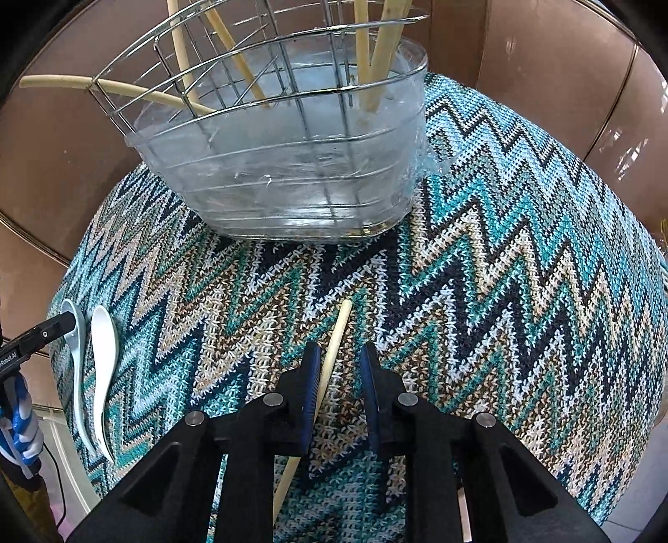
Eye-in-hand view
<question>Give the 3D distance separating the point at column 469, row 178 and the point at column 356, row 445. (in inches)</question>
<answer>about 7.0 inches</answer>
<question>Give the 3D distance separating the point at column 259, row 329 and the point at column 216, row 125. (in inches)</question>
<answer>about 4.0 inches</answer>
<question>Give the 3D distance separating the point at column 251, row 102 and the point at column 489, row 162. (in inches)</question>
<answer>about 6.9 inches</answer>
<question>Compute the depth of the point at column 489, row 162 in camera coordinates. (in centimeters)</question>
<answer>about 15.8 centimeters</answer>
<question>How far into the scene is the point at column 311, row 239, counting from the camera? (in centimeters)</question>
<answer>about 14.1 centimeters</answer>
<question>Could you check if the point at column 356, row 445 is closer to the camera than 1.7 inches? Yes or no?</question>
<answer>no</answer>
